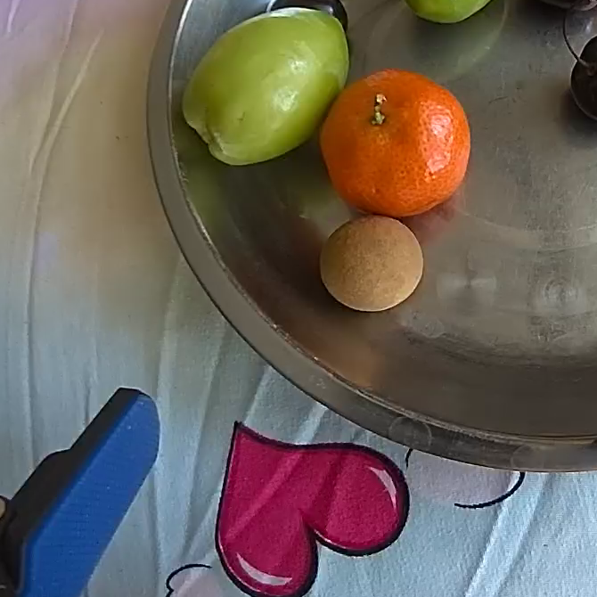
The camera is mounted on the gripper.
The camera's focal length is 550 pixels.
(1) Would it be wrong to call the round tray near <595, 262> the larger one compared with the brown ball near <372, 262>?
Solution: no
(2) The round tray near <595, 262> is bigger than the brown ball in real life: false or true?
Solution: true
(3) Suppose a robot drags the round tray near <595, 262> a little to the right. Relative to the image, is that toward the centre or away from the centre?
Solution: away from the centre
